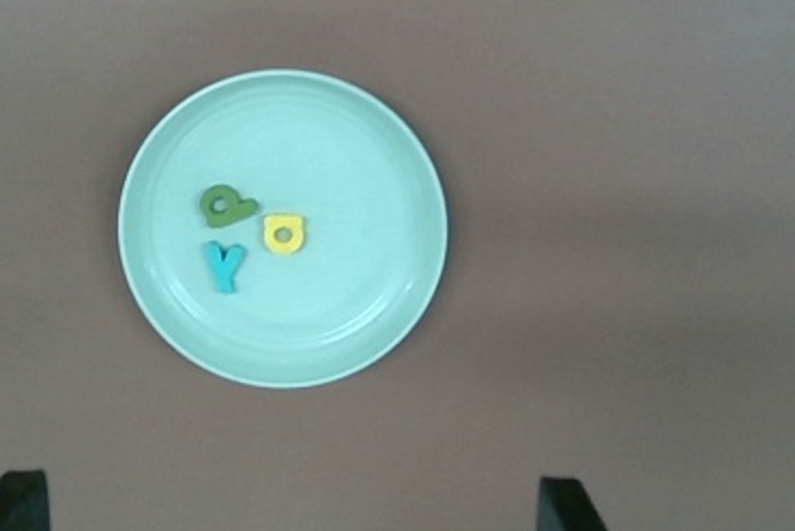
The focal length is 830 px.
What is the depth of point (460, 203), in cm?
53.1
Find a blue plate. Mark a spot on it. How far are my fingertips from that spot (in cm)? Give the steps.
Where the fingertips would meet: at (300, 495), depth ≈ 16.4 cm
Blue plate: at (304, 145), depth ≈ 51.5 cm
Forward = object depth - fingertip depth = 51.5 - 16.4 = 35.1 cm
Right of the fingertips ≈ -2.1 cm
Down from the fingertips ≈ -8.9 cm
Total distance = sqrt(forward^2 + right^2 + down^2) = sqrt(35.1^2 + (-2.1)^2 + (-8.9)^2) = 36.3 cm
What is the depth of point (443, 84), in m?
0.516
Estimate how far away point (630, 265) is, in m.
0.543
